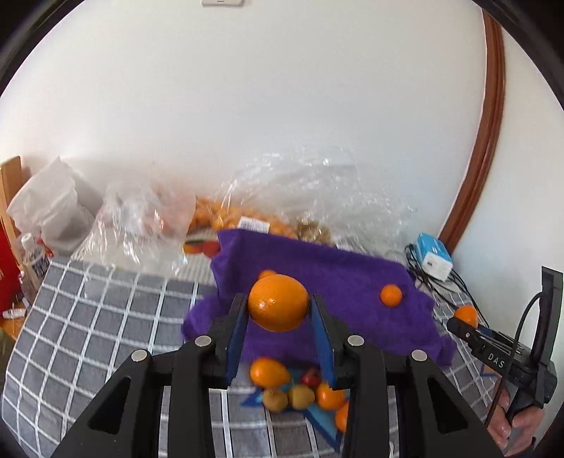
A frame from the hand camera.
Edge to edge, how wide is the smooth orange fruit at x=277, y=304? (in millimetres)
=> Roughly 32 millimetres.
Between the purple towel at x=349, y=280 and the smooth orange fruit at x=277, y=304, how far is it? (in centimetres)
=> I'd say 28.8 centimetres.
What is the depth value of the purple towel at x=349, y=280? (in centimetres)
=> 36.3 centimetres or so.
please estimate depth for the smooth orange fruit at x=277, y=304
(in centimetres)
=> I'd say 10.5 centimetres.
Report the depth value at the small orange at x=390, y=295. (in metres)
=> It's 0.317 metres away.
